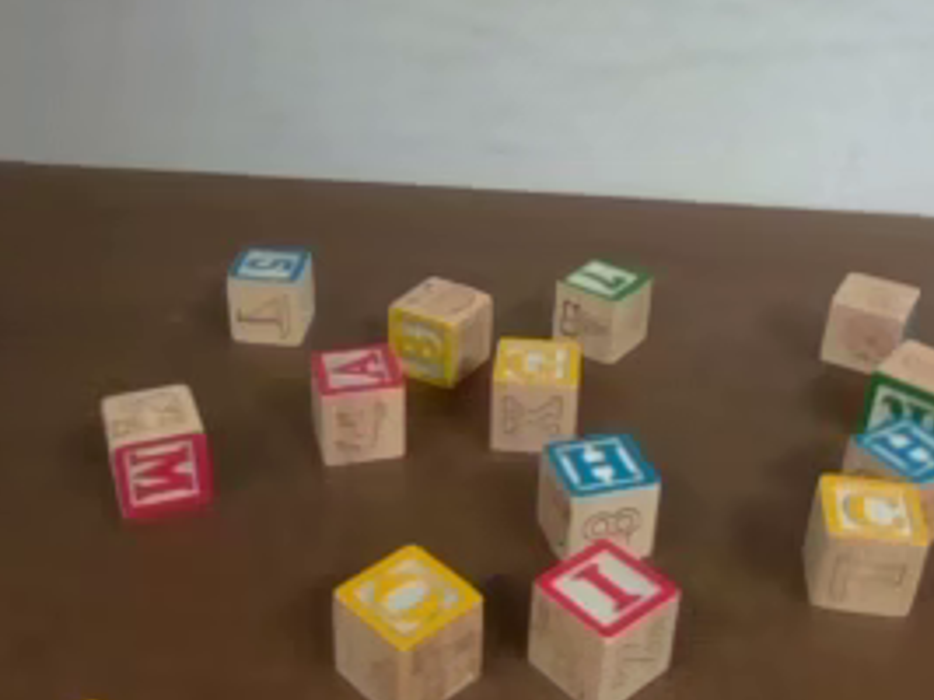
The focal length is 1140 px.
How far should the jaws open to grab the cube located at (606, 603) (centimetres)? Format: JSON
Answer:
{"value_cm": 4.3}
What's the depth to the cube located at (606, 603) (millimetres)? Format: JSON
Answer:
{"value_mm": 312}
